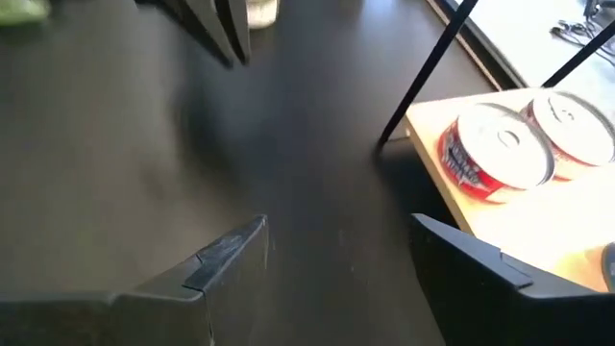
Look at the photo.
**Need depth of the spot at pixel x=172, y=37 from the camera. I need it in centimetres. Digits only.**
33.6

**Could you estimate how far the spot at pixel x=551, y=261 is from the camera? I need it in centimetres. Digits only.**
24.5

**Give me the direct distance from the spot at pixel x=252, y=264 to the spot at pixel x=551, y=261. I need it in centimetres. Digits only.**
26.3

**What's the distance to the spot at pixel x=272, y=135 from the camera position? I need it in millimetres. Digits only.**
300

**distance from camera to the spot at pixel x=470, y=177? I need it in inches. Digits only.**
9.5

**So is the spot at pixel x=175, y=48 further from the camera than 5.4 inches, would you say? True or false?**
true

